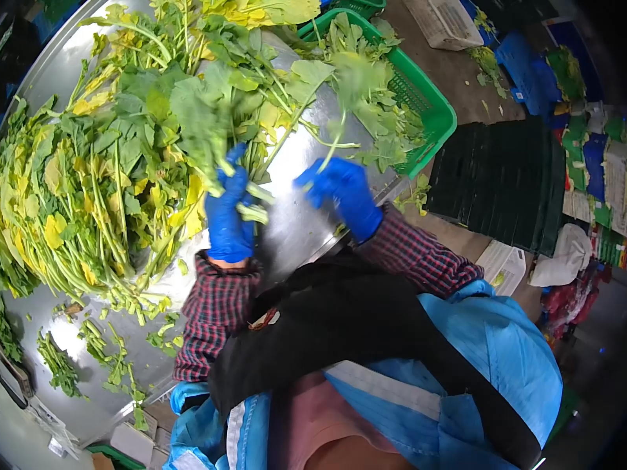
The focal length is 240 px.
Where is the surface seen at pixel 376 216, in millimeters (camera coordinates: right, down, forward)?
(86, -25, 320)

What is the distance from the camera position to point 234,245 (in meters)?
0.287

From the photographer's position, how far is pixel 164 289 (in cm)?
45.8

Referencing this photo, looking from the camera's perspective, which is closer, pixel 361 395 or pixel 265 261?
pixel 361 395

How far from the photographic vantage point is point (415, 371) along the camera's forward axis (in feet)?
0.498

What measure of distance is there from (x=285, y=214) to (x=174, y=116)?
0.957 ft

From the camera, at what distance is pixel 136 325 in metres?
0.463

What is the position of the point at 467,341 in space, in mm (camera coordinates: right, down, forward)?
(126, 84, 151)

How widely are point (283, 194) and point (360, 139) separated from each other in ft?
0.675

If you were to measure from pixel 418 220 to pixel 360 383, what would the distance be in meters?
1.483

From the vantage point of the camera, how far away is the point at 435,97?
66.6 centimetres

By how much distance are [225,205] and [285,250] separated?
0.792 ft

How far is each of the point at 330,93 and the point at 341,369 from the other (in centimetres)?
51.2

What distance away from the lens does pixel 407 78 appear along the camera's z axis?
70.3 cm

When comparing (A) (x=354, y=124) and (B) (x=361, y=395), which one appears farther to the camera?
(A) (x=354, y=124)

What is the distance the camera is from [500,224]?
2.796ft

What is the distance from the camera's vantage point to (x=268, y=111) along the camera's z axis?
0.426 meters

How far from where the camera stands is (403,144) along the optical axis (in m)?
0.797

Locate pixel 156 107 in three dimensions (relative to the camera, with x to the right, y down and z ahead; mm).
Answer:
(-266, -226, 310)

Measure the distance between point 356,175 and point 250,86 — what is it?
271mm
